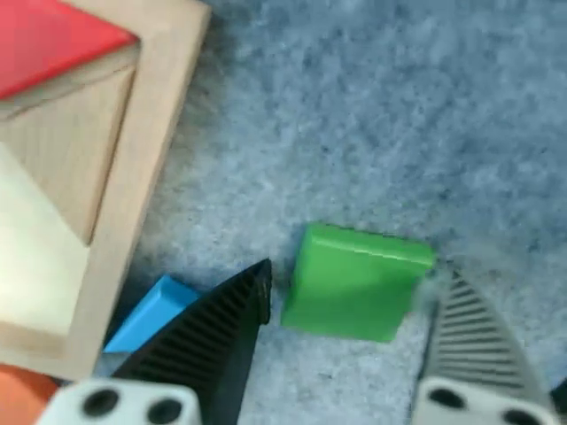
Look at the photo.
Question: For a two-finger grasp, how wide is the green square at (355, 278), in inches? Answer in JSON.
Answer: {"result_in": 1.3}

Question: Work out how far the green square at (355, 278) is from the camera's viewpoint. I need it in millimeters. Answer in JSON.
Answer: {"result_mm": 109}

